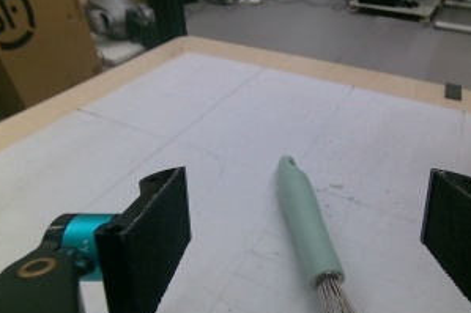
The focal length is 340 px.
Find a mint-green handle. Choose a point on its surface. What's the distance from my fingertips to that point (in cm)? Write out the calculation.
Where the fingertips would meet: pixel (303, 192), depth ≈ 11.2 cm
Mint-green handle: pixel (320, 261), depth ≈ 19.5 cm
Forward = object depth - fingertip depth = 19.5 - 11.2 = 8.3 cm
Right of the fingertips ≈ 1.8 cm
Down from the fingertips ≈ 4.5 cm
Total distance = √(forward² + right² + down²) = √(8.3² + 1.8² + 4.5²) = 9.6 cm
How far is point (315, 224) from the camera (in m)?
0.220
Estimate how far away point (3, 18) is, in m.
1.309
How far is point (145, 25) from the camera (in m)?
2.096
